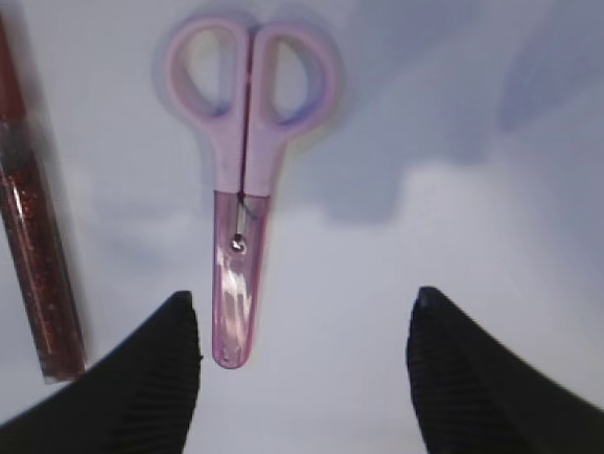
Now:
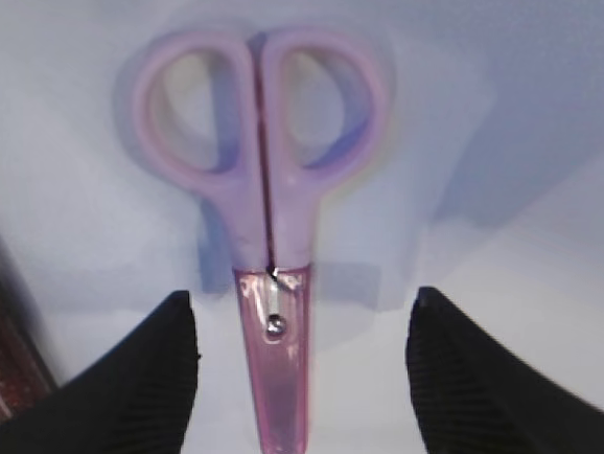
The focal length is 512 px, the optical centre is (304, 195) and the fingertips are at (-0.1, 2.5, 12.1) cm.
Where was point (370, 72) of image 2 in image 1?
[325, 56]
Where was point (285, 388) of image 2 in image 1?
[238, 297]
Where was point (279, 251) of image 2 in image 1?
[247, 181]
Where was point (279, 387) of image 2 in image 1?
[233, 295]
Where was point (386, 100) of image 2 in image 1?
[335, 81]
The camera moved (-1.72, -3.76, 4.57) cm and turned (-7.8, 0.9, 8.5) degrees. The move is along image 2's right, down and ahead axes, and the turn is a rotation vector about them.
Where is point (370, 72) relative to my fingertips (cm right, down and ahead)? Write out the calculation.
Same point in image 1: (325, 56)
Lens distortion: small
Corrected for the turn = (325, 56) rotated by (7.8, -0.9, -8.5) degrees = (291, -23)
Shift in y = -23 − 72 = -95 px
Pixels from centre = -23 − 195 = -218 px
Depth = (focal length × move down − pixels from centre × move ahead) ÷ shift = (512 × (-3.76) − (-218) × 4.57) ÷ (-95) = (-1925.12 − (-996.26)) ÷ (-95) = -928.86 ÷ (-95) = 9.8 cm
Right of the camera = (x − centre x) × depth ÷ focal length = (370 − 304) × 9.8 ÷ 512 = 1.3 cm
Down from the camera = (y − centre y) × depth ÷ focal length = (72 − 195) × 9.8 ÷ 512 = -2.4 cm
From the fingertips = (right, down, depth) − fingertips = (1.3, -2.4, 9.8) − (-0.1, 2.5, 12.1) = (1.4, -4.9, -2.3) cm
Would closing now pinch that exact spot? no
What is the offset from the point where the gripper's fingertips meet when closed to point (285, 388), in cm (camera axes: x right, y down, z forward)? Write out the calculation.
Same point in image 1: (238, 297)
Lens distortion: small
Corrected for the turn = (238, 297) rotated by (7.8, -0.9, -8.5) degrees = (242, 235)
Shift in y = 235 − 388 = -153 px
Pixels from centre = 235 − 195 = 40 px
Depth = (focal length × move down − pixels from centre × move ahead) ÷ shift = (512 × (-3.76) − 40 × 4.57) ÷ (-153) = (-1925.12 − 182.8) ÷ (-153) = -2107.92 ÷ (-153) = 13.8 cm
Right of the camera = (x − centre x) × depth ÷ focal length = (285 − 304) × 13.8 ÷ 512 = -0.5 cm
Down from the camera = (y − centre y) × depth ÷ focal length = (388 − 195) × 13.8 ÷ 512 = 5.2 cm
From the fingertips = (right, down, depth) − fingertips = (-0.5, 5.2, 13.8) − (-0.1, 2.5, 12.1) = (-0.4, 2.7, 1.7) cm
Would closing now pinch that exact spot? no
